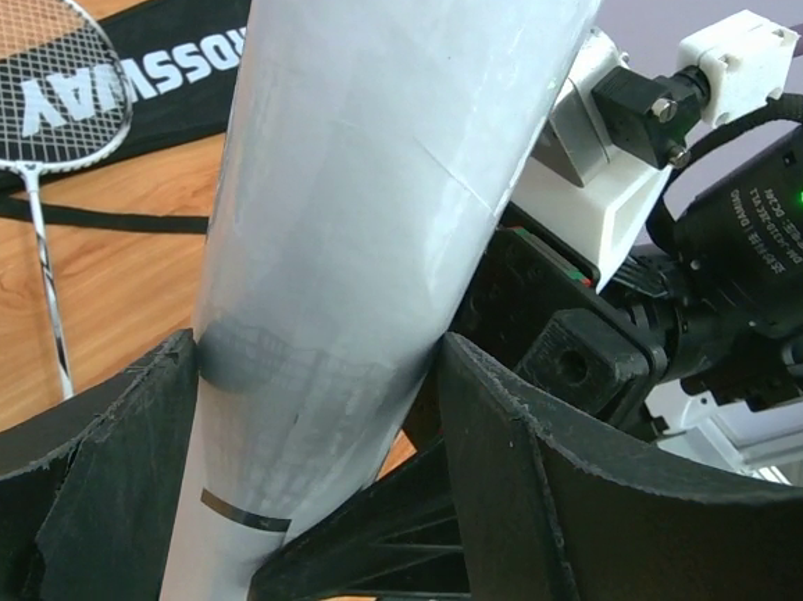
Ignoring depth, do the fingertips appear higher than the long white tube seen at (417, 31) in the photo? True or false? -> False
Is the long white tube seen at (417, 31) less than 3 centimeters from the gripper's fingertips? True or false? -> False
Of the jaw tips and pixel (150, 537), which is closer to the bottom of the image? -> Pixel (150, 537)
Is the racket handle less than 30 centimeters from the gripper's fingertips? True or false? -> False
